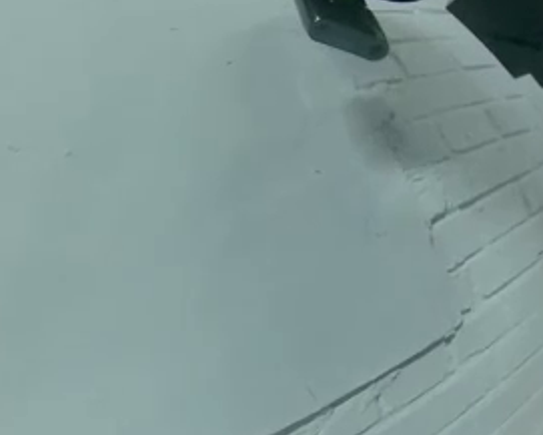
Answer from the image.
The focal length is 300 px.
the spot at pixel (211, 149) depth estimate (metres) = 0.34
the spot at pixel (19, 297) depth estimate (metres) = 0.26
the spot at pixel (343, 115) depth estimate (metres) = 0.38
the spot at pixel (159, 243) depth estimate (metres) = 0.30
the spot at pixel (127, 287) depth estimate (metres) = 0.28
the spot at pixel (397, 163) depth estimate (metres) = 0.37
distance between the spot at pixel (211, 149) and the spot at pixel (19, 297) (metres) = 0.26
